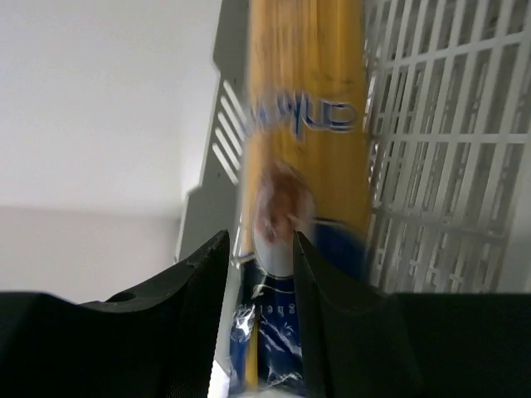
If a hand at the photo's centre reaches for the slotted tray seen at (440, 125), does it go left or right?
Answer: Right
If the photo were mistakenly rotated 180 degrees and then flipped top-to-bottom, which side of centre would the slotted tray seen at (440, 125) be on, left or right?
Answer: Left
